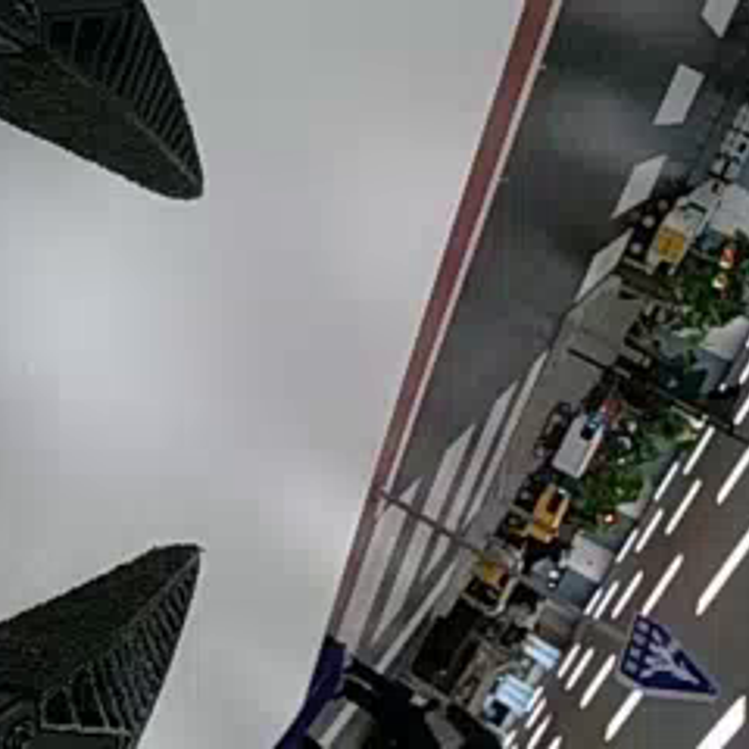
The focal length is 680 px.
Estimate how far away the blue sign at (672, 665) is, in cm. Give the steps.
True size: about 44.4 cm
Edge pixels: (625, 647), (715, 683)
Apparent size = sqrt((715 - 625)^2 + (683 - 647)^2) = 97 px
Distance from the camera = focal length * true size / apparent size = 680 * 44.4 / 97 = 311.3 cm
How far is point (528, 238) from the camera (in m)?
4.085
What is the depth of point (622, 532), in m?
8.005
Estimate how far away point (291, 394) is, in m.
0.468
